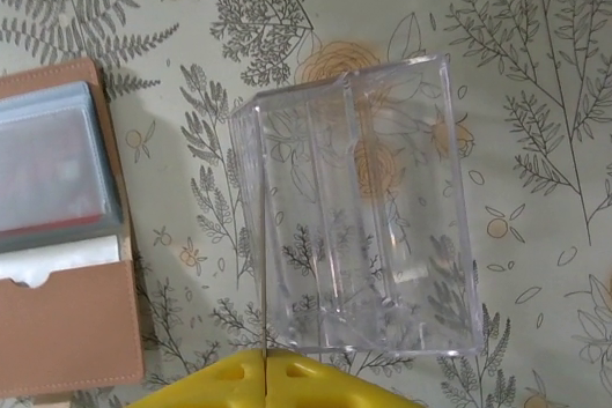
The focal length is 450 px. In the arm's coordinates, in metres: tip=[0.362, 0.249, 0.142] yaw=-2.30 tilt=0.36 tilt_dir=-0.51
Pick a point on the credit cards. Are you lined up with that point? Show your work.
Credit cards: pixel (54, 227)
Spot straight below the gripper: (281, 250)
Error right in the image ≈ -0.110 m
Error up in the image ≈ 0.013 m
Image right, in the arm's axes = (cos(yaw), sin(yaw)) = (cos(-2.30), sin(-2.30)) = (-0.666, -0.746)
Image up, in the arm's axes = (-sin(yaw), cos(yaw)) = (0.746, -0.666)
Move = error right · image right + error up · image up = -0.110 · (-0.666, -0.746) + 0.013 · (0.746, -0.666) = (0.083, 0.073) m
Goal = tip + move = (0.362, 0.249) + (0.083, 0.073) = (0.445, 0.322) m
Length of the move = √(0.083² + 0.073²) = 0.111 m
Lined up (within 0.02 m)? 0.111 ≥ 0.02, so no
